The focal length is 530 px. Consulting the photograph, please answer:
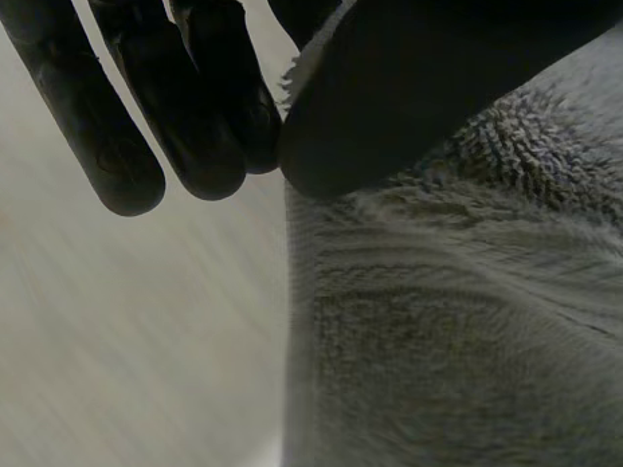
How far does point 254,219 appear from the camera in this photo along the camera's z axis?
1.991 ft

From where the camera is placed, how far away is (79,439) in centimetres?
54.1

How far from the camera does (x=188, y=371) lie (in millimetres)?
583

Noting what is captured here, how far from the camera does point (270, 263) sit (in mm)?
615

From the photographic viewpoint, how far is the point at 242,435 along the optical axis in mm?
608

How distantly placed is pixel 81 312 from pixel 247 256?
7.41 inches

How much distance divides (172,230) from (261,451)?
262 mm

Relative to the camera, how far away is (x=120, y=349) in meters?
0.55

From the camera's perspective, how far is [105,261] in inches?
21.48

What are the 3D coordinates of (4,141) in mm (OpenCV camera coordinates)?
(-310, -93, 504)

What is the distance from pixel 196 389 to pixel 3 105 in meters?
0.36

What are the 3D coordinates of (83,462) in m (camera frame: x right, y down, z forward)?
(-0.238, 0.239, 0.544)

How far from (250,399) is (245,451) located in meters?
0.06

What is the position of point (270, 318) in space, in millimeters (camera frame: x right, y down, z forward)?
(-48, 98, 617)

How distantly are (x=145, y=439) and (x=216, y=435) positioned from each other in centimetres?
7.8

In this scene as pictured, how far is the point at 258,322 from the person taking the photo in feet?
2.01

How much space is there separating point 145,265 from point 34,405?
0.587 feet

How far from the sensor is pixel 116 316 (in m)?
0.55
